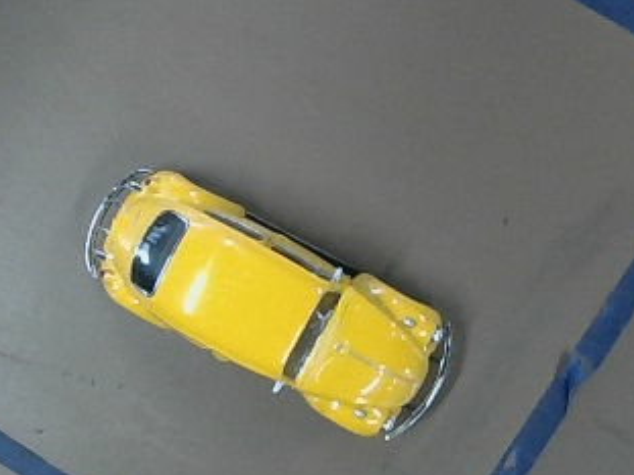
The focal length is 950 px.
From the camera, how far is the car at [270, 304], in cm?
The camera is 28.8 cm from the car at [270, 304].
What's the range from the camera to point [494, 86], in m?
I'd estimate 0.319 m.
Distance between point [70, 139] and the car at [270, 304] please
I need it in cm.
Roughly 9.7 cm.
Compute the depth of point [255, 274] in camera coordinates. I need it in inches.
It's 11.3 in away.
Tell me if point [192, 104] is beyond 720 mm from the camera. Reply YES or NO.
NO
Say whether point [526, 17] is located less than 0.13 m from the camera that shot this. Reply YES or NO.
NO
